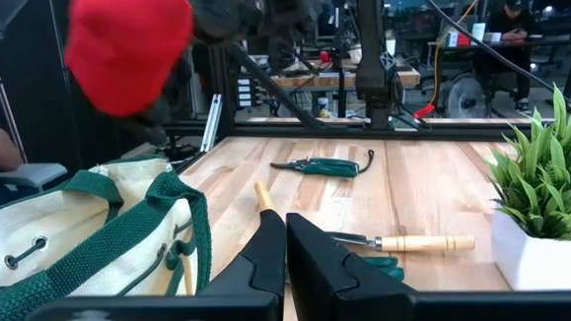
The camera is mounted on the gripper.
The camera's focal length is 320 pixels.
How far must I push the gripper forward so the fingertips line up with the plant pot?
roughly 12.9 cm

